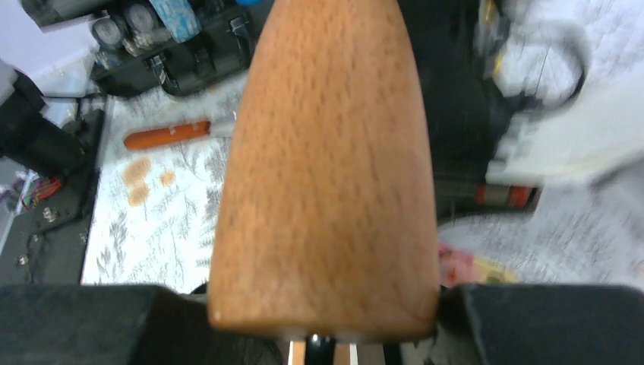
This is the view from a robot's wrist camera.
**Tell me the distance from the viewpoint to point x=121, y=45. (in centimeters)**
45.1 centimeters from the camera.

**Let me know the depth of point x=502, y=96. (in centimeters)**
It's roughly 15.7 centimeters from the lens.

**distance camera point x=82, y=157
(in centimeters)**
42.3 centimeters.

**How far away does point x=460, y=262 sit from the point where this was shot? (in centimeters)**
23.2 centimeters.

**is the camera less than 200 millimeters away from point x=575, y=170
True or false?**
true

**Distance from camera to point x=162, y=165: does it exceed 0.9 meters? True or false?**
false

